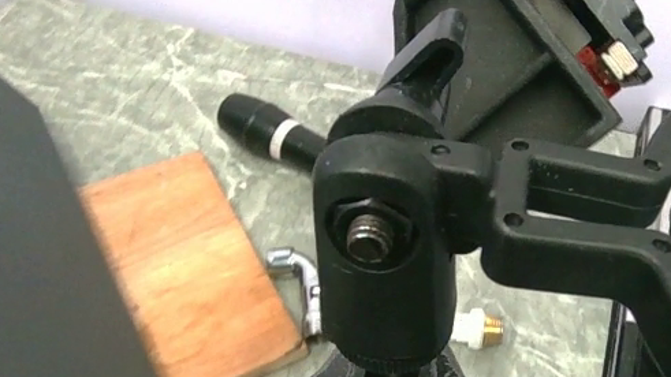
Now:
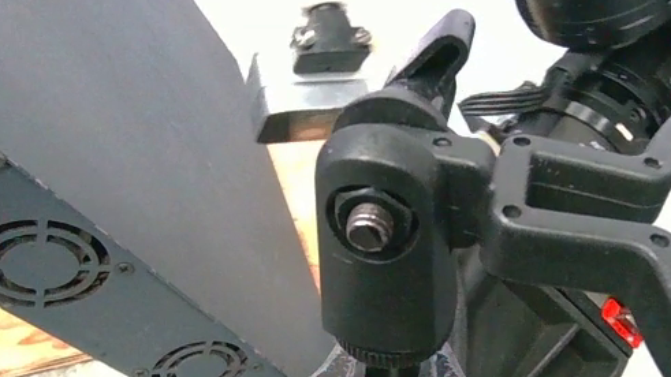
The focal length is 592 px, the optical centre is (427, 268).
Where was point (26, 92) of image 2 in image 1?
out of view
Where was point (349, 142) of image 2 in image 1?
moved
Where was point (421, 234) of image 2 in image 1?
moved
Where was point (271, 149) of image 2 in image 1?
[96, 217]
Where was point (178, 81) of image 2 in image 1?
out of view
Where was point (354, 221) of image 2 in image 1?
moved
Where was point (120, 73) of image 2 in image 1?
out of view
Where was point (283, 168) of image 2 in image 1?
[114, 241]
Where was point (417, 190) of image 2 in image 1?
moved
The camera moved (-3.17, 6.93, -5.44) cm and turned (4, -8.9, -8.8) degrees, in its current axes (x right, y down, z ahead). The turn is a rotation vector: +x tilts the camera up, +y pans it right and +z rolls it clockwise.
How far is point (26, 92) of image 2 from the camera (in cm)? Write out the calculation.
In image 1: out of view, so can't triangulate
Depth ≈ 17.4 cm
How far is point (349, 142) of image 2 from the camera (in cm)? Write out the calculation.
In image 1: it moved, so can't triangulate
Depth ≈ 8.0 cm
